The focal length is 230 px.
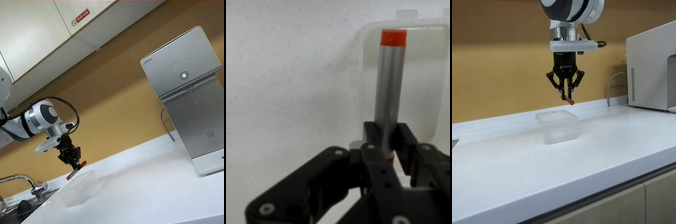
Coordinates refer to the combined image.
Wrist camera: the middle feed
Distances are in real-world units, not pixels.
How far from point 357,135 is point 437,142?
4.74 inches

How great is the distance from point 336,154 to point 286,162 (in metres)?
0.24

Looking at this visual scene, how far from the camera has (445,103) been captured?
11.91 inches

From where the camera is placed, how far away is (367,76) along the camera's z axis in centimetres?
28.3

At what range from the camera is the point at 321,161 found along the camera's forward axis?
0.11 meters

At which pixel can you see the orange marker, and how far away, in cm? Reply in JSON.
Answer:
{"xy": [389, 83], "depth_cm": 15.1}

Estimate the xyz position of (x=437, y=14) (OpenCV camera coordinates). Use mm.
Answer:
(112, -110, 254)

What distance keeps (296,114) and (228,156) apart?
121 millimetres

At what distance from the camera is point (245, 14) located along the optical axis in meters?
0.25

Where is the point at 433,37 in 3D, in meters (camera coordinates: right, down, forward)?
(0.111, -0.088, 0.265)

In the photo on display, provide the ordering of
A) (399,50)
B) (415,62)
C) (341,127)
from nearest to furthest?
(399,50)
(415,62)
(341,127)

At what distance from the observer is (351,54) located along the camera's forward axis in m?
0.27

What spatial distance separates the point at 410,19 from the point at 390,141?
0.530ft

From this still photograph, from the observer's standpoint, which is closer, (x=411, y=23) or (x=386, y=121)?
(x=386, y=121)

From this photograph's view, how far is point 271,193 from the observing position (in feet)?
0.30

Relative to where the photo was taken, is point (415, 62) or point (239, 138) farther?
point (239, 138)

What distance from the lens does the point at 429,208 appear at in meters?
0.09

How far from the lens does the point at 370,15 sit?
25.3 cm
